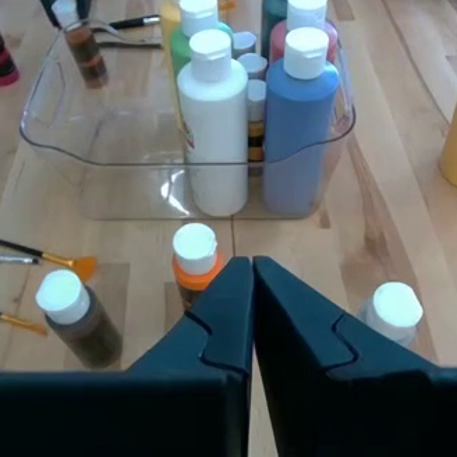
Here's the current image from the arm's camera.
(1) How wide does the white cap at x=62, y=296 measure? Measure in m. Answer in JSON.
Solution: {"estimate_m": 0.031}
